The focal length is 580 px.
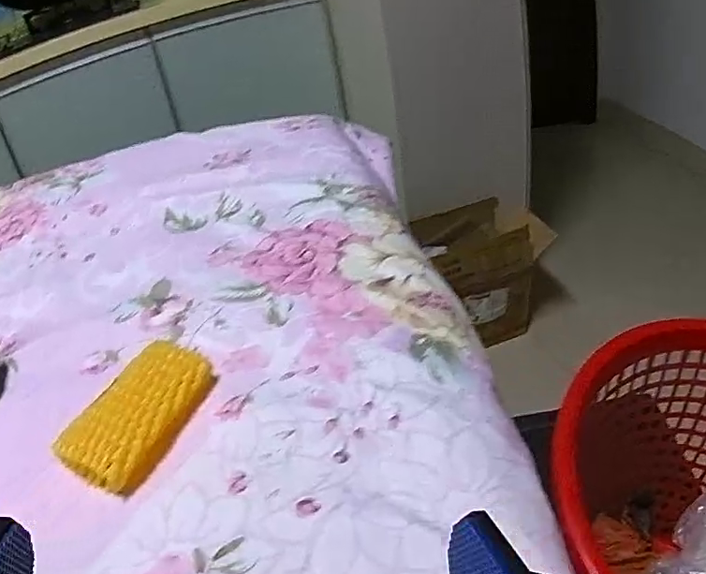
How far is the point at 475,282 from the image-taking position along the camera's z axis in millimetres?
1156

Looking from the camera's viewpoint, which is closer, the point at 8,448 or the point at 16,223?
the point at 8,448

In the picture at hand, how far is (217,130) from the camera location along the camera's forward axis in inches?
22.01

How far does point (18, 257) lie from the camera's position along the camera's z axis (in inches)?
15.94

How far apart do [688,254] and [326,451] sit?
163.7 centimetres

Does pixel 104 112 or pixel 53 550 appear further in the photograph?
pixel 104 112

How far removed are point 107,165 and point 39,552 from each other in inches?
16.40

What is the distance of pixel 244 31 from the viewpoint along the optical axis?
114.4cm

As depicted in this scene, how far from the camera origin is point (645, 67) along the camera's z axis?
2.01 metres

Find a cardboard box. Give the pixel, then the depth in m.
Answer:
(491, 262), 1.151 m

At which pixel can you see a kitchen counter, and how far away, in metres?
(51, 43), 1.000 metres

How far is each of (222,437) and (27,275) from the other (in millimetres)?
245

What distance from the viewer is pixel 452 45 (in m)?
1.04

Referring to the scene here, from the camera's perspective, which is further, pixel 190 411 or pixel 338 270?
pixel 338 270

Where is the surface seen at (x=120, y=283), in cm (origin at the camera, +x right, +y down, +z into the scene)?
(-15.0, -0.5, 35.3)

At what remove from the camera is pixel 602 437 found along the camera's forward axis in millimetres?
317

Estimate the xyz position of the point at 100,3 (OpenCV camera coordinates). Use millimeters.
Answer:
(-584, -738, 1224)

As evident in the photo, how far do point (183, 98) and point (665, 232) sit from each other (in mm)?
1406

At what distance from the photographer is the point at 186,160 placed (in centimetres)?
50.2

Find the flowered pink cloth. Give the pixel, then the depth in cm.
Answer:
(247, 281), 32.9 cm
